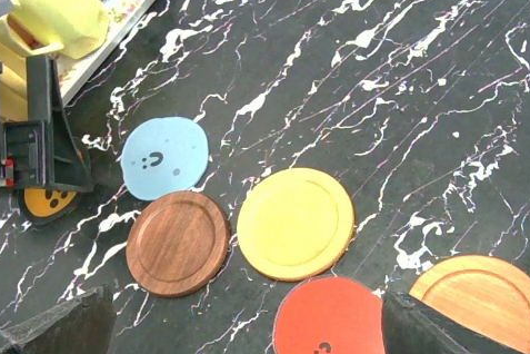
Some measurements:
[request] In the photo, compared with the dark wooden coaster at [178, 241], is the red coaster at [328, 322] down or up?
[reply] down
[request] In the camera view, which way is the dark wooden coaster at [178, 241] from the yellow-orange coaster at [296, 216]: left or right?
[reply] left
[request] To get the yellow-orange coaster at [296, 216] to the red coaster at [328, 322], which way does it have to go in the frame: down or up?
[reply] down
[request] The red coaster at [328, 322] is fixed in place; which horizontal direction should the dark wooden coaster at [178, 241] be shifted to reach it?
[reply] right
